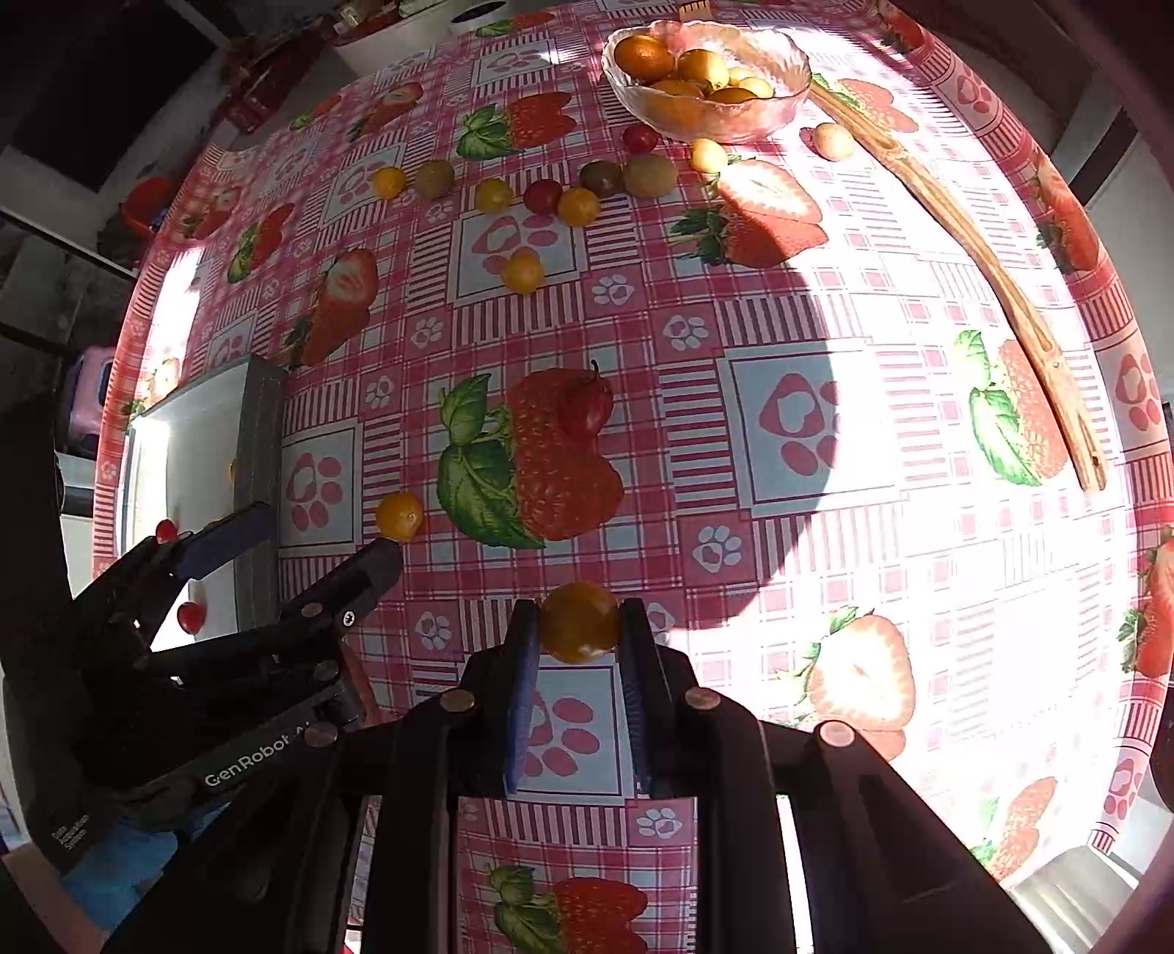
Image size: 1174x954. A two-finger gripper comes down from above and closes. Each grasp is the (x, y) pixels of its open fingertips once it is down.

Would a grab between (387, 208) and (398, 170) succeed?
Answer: Yes

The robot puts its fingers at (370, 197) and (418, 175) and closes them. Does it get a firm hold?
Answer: Yes

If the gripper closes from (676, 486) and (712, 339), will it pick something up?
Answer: No

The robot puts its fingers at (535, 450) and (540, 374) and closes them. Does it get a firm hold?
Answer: No

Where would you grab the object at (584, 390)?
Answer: [[544, 443], [637, 382]]

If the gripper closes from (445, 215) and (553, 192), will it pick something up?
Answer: No

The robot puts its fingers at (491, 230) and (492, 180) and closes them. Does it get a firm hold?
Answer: Yes

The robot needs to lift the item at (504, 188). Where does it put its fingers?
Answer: [[482, 235], [523, 174]]

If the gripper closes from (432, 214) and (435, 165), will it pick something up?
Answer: Yes

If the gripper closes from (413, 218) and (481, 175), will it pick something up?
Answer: No

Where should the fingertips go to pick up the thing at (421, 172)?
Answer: [[407, 207], [472, 164]]

